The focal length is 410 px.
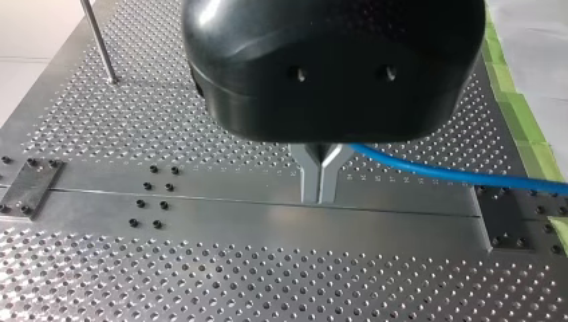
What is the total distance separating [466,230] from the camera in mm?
523

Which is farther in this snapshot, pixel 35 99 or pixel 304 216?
pixel 35 99

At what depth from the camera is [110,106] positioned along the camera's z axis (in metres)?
0.66

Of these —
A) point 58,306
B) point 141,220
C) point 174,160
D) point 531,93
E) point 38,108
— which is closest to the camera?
point 58,306

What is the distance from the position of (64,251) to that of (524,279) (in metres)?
0.55

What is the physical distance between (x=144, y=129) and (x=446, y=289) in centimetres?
48.0

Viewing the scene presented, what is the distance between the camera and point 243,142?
0.62 m

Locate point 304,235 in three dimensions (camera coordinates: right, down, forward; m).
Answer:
(0.020, 0.078, 0.512)

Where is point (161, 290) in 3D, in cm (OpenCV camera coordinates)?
(-14.4, 13.2, 46.1)

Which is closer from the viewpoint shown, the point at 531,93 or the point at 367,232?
the point at 367,232

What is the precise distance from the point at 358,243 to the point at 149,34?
0.59 metres

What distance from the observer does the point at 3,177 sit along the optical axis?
22.14 inches

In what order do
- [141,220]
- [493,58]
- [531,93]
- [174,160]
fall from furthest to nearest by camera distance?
1. [493,58]
2. [531,93]
3. [174,160]
4. [141,220]

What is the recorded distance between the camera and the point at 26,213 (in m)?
0.52

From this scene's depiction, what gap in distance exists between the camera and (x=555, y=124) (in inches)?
25.92

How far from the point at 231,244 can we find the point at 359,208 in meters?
0.17

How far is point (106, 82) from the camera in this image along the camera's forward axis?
702mm

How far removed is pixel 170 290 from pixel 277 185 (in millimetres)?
193

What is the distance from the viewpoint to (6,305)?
446 millimetres

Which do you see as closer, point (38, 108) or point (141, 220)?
point (141, 220)

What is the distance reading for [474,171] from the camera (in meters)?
0.58

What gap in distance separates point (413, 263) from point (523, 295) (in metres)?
0.12

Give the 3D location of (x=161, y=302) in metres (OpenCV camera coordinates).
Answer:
(-0.141, 0.143, 0.453)
